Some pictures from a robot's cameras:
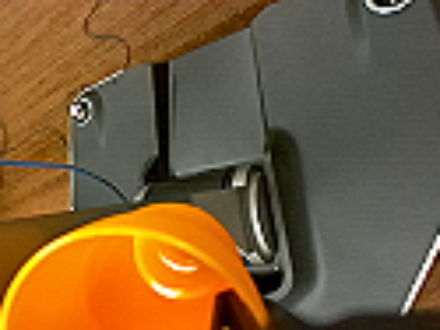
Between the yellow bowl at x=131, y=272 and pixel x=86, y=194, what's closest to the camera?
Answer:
That's the yellow bowl at x=131, y=272.
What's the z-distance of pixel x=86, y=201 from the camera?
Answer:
600mm or so.
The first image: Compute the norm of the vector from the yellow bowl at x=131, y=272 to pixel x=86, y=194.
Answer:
About 504mm apart.
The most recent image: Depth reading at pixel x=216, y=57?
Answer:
Roughly 563mm.
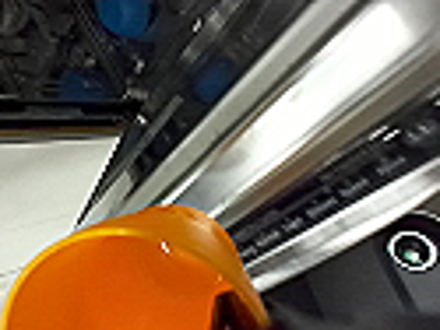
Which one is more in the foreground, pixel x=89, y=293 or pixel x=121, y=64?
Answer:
Going with pixel x=89, y=293.
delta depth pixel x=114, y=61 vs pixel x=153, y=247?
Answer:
Around 731mm, I think.
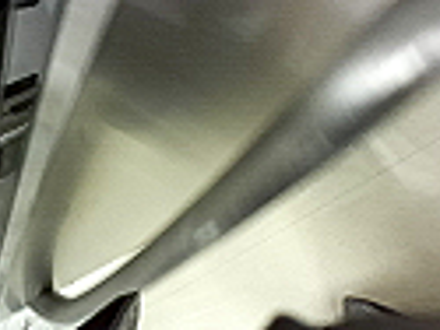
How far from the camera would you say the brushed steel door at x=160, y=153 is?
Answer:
About 230mm.
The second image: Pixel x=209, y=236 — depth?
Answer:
126mm from the camera.
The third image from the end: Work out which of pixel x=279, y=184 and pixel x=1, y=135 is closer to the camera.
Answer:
I'd say pixel x=279, y=184.
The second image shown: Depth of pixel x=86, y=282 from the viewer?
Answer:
Estimated at 128mm.
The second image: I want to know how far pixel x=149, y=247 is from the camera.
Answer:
Close to 149mm.
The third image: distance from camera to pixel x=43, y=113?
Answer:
I'd say 163mm.
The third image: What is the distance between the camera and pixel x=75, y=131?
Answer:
178mm or so.
